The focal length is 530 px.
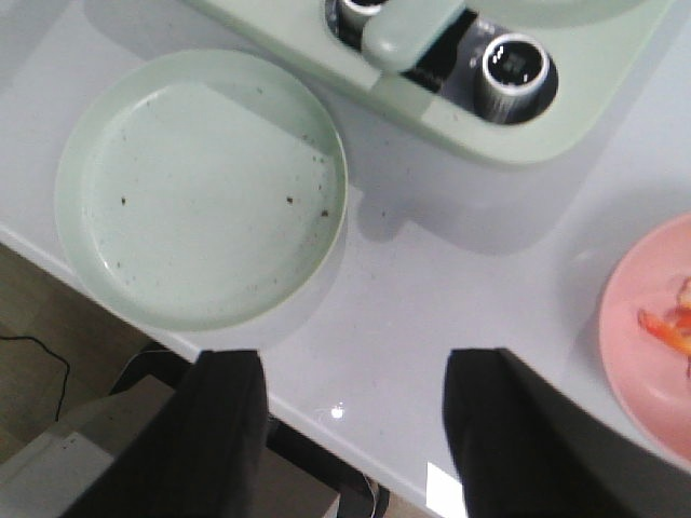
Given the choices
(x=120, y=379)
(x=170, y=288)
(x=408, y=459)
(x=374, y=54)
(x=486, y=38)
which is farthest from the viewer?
(x=120, y=379)

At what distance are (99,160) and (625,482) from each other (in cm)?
36.4

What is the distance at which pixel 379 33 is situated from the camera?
25.1 cm

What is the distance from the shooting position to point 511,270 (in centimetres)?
32.9

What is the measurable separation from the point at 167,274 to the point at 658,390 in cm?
29.7

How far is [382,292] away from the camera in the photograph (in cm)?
33.4

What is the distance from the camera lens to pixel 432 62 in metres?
0.29

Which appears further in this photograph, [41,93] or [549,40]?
[41,93]

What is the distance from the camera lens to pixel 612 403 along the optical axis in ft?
1.02

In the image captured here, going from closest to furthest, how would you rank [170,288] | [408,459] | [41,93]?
[408,459] < [170,288] < [41,93]

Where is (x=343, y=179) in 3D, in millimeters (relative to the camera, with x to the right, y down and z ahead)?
(1, -41, 326)

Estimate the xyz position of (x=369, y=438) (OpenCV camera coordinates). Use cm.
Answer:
(1.7, 11.6, 32.3)

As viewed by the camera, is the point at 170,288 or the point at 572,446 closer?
the point at 572,446

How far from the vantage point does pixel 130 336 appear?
1167 mm

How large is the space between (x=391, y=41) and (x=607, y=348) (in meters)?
0.20

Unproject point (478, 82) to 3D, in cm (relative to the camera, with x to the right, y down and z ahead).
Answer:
(7.0, -8.4, 27.2)

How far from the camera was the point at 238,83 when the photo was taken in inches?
13.96

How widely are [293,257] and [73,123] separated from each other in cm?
18.2

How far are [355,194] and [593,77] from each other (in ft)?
0.48

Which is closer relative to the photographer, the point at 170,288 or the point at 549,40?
the point at 549,40

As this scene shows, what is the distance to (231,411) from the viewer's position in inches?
3.49

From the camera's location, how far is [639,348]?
29.9 cm

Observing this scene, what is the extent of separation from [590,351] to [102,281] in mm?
304
